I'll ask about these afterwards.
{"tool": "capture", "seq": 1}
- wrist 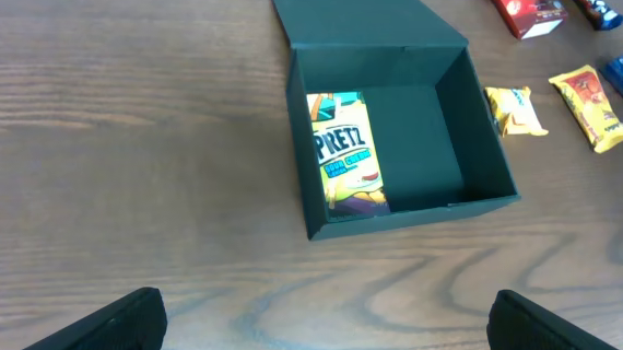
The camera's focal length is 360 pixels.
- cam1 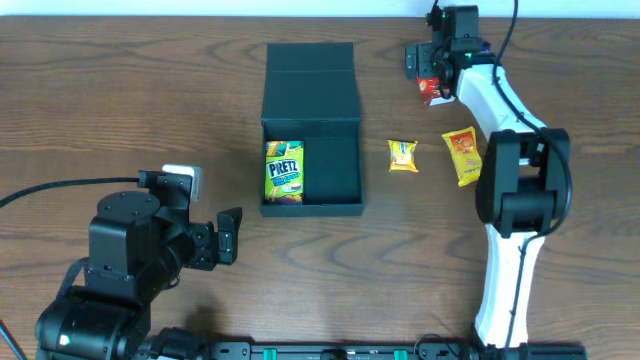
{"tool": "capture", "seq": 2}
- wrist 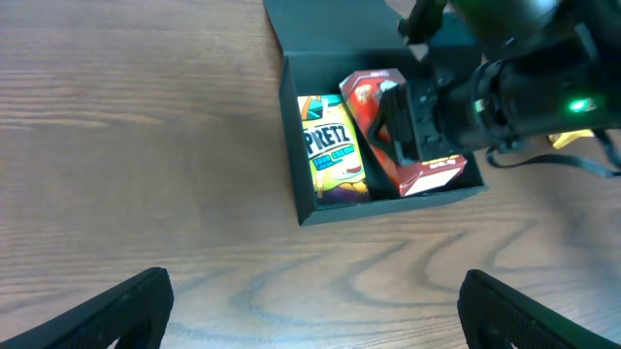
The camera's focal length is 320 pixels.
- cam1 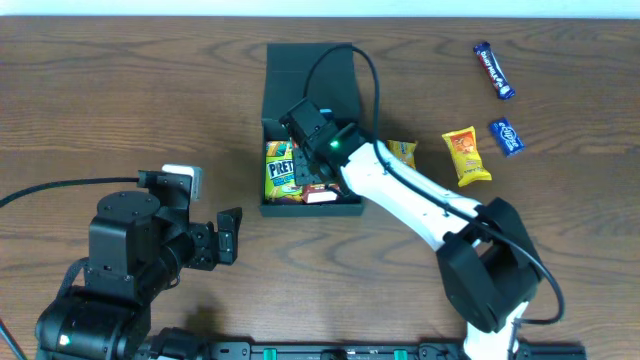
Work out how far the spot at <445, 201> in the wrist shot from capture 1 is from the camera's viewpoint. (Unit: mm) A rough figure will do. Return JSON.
{"result_mm": 407}
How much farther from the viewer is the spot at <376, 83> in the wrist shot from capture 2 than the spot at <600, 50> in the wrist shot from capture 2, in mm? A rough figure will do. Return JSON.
{"result_mm": 210}
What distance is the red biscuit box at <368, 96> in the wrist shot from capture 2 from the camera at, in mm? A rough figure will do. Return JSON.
{"result_mm": 348}
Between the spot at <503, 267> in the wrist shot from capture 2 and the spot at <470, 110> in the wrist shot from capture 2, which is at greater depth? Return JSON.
{"result": "spot at <503, 267> in the wrist shot from capture 2"}
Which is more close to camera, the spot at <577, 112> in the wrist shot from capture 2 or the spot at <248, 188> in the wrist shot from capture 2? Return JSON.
{"result": "spot at <577, 112> in the wrist shot from capture 2"}
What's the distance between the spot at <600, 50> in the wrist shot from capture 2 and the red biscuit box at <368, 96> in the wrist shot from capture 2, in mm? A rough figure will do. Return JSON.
{"result_mm": 220}
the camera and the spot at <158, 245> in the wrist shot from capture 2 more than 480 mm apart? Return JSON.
{"result": false}
